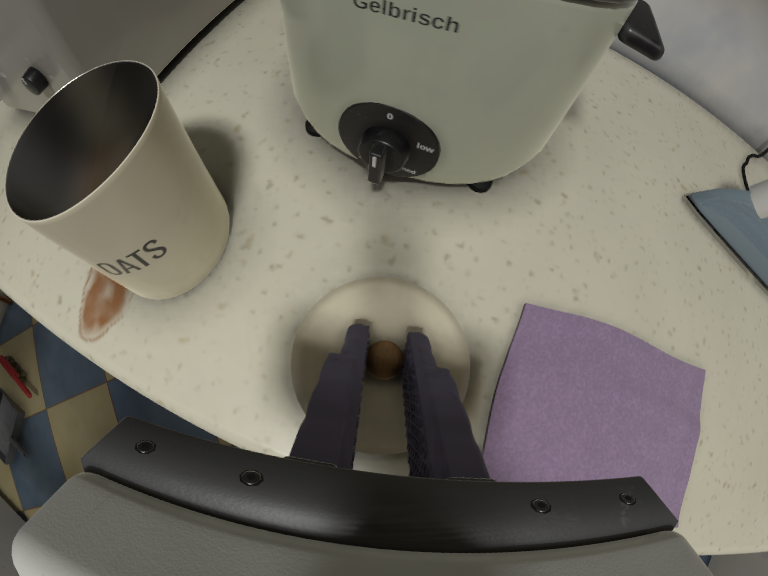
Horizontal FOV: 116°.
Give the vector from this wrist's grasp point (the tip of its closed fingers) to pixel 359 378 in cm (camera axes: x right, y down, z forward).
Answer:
(-1.0, 0.1, -6.6)

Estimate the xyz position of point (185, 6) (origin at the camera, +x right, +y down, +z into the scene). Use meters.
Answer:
(-0.206, -0.292, 0.281)

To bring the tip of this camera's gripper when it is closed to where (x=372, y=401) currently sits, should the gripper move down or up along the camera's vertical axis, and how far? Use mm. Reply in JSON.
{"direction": "down", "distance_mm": 31}

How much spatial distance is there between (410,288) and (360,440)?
9.6cm

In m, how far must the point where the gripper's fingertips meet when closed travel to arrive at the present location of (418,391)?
0.070

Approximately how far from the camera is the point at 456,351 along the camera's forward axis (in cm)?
22.4

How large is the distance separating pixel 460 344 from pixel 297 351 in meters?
0.098

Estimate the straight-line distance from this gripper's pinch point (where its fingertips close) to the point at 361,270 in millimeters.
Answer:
80

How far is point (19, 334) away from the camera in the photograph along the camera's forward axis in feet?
3.369

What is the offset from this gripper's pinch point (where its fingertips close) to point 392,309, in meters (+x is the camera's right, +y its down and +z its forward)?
(0.004, -0.020, 0.021)

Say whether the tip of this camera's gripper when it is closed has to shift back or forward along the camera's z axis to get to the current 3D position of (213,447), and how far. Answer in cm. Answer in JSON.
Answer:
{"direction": "back", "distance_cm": 13.6}

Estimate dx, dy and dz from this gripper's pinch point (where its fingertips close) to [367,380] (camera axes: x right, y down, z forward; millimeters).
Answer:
(-10, 19, 6)

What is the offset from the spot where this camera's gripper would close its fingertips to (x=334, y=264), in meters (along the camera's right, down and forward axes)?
(-0.036, -0.050, 0.064)

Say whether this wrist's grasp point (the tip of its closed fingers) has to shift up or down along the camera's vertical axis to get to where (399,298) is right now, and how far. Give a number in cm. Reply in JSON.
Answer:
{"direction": "up", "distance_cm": 2.7}

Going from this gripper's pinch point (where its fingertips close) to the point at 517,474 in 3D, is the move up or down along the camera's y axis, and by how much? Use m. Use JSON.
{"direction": "down", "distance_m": 0.095}

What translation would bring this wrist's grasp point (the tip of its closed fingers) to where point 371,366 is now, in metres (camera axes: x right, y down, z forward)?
(-0.008, 0.008, -0.008)

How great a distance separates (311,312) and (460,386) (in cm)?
10.0

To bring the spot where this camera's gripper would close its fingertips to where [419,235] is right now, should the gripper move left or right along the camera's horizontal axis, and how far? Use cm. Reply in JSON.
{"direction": "right", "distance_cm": 2.5}

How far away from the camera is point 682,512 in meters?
0.225

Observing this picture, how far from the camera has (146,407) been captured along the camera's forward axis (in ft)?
3.343
